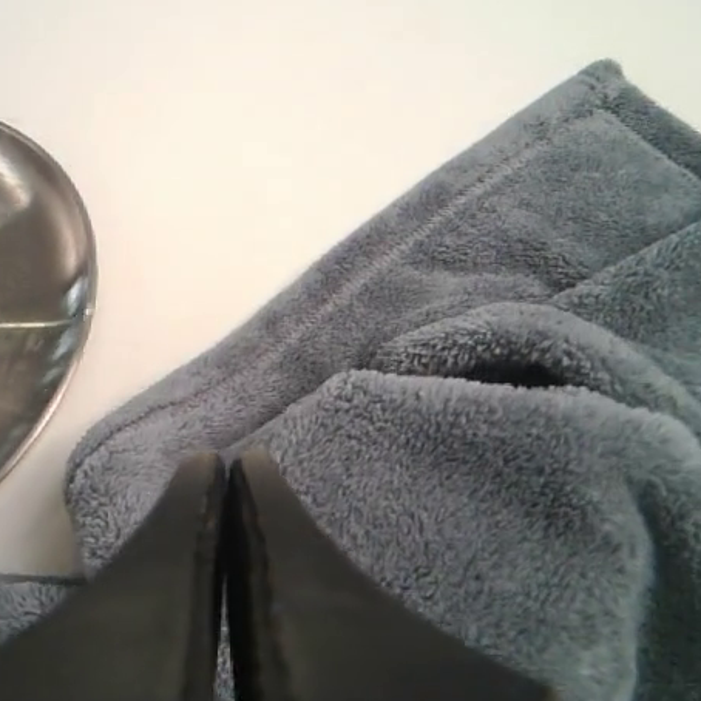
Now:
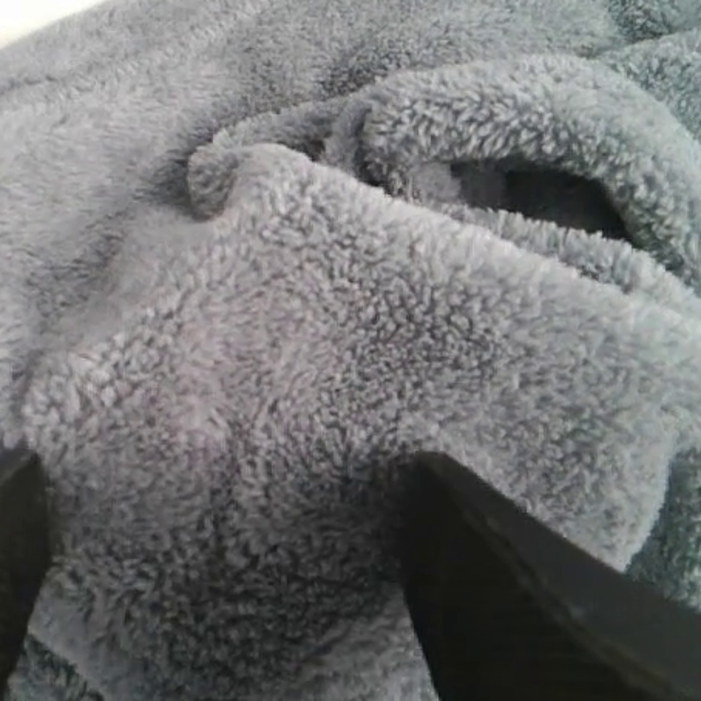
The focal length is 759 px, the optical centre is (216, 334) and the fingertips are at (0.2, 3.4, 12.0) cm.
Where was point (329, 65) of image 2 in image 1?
[355, 354]
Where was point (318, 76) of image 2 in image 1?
[350, 362]
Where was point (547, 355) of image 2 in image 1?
[513, 440]
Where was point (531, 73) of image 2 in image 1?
[477, 315]
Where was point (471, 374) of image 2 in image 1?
[476, 464]
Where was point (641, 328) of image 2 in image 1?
[567, 409]
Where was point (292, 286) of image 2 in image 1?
[349, 432]
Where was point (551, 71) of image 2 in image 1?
[490, 312]
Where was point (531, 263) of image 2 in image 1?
[491, 388]
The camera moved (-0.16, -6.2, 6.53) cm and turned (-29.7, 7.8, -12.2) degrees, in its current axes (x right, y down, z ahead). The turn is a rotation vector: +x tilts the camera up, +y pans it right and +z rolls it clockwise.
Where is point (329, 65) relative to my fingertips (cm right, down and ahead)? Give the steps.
In image 1: (355, 354)
Lens distortion: small
With the camera's turn undone = (355, 354) rotated by (29.7, -7.8, 12.2) degrees = (297, -44)
Disparity in y = -44 - 65 = -109 px
Pixels from centre = -44 - 334 = -378 px
Depth = (focal length * move down - pixels from centre * move ahead) / disparity = (759 * (-6.2) - (-378) * 6.53) / (-109) = (-4705.8 - (-2468.34)) / (-109) = -2237.46 / (-109) = 20.5 cm
Right of the camera = (x - centre x) * depth / focal length = (329 - 216) * 20.5 / 759 = 3.1 cm
Down from the camera = (y - centre y) * depth / focal length = (65 - 334) * 20.5 / 759 = -7.3 cm
Offset = (right, down, depth) - fingertips = (3.1, -7.3, 20.5) - (0.2, 3.4, 12.0) = (2.9, -10.7, 8.5) cm
Between the fingers? no
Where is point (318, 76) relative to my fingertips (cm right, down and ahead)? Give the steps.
In image 1: (350, 362)
Lens distortion: small
With the camera's turn undone = (350, 362) rotated by (29.7, -7.8, 12.2) degrees = (289, -36)
Disparity in y = -36 - 76 = -112 px
Pixels from centre = -36 - 334 = -370 px
Depth = (focal length * move down - pixels from centre * move ahead) / disparity = (759 * (-6.2) - (-370) * 6.53) / (-112) = (-4705.8 - (-2416.1)) / (-112) = -2289.7 / (-112) = 20.4 cm
Right of the camera = (x - centre x) * depth / focal length = (318 - 216) * 20.4 / 759 = 2.7 cm
Down from the camera = (y - centre y) * depth / focal length = (76 - 334) * 20.4 / 759 = -6.9 cm
Offset = (right, down, depth) - fingertips = (2.7, -6.9, 20.4) - (0.2, 3.4, 12.0) = (2.5, -10.3, 8.4) cm
Between the fingers? no
